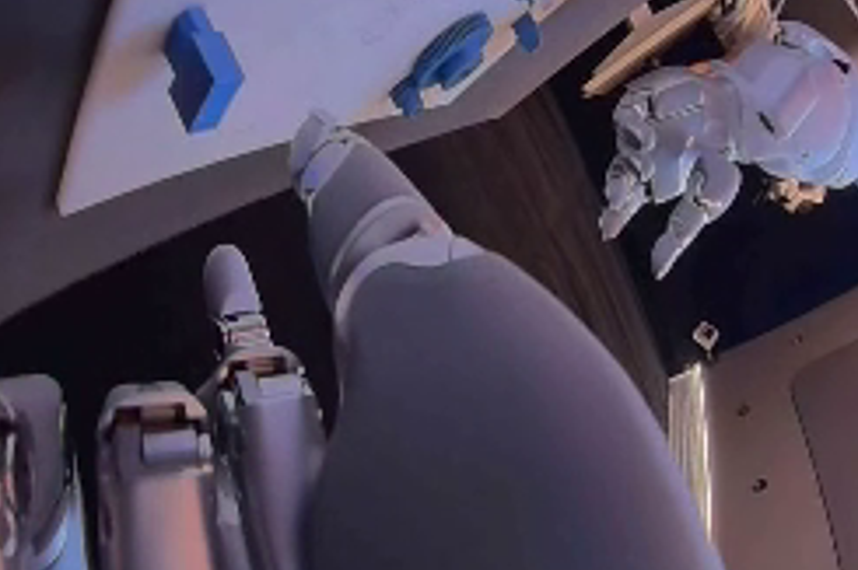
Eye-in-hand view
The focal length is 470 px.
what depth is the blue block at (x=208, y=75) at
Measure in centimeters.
The camera is 12.3cm from the blue block at (x=208, y=75).
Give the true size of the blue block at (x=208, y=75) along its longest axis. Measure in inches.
It's 1.1in long.
